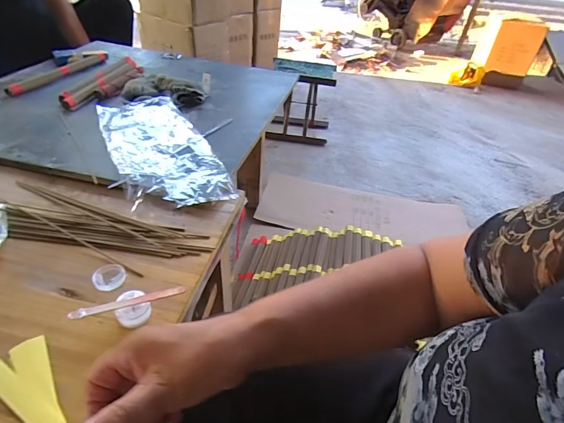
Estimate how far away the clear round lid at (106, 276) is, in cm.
46.2
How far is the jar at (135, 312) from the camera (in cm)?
41.8
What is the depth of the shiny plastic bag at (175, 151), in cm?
68.7
